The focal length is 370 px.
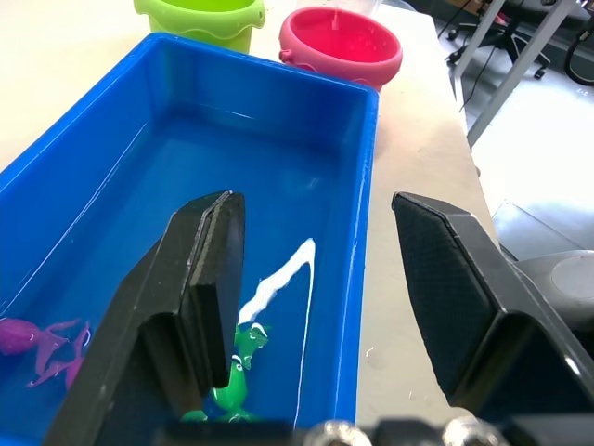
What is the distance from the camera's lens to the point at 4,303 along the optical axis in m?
0.185

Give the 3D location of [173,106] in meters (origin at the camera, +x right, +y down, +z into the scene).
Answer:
(-0.109, -0.101, 0.320)

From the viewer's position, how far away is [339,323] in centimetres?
16.6

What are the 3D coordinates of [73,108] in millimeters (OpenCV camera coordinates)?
(-129, -65, 209)

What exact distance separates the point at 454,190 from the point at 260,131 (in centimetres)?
20.3

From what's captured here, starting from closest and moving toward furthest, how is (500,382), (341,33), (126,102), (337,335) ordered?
(500,382) < (337,335) < (126,102) < (341,33)

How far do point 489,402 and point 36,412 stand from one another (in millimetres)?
196

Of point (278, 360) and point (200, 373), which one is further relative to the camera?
point (278, 360)

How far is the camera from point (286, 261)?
0.247 meters

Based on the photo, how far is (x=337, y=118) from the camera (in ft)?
1.010

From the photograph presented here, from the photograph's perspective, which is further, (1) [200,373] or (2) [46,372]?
(2) [46,372]

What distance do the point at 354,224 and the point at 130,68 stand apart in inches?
7.43

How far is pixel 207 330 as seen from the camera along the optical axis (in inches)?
2.42

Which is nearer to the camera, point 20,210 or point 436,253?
point 436,253

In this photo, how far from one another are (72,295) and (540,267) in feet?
1.470

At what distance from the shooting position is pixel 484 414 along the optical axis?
63 millimetres

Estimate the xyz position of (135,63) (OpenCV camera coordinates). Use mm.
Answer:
(-114, -111, 256)

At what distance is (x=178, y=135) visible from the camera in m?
0.314

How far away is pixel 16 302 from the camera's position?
0.190 meters

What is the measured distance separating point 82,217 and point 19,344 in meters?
0.084

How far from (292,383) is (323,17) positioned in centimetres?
33.0

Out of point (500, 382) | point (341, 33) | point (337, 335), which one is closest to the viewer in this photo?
point (500, 382)

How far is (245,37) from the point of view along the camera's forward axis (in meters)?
0.323
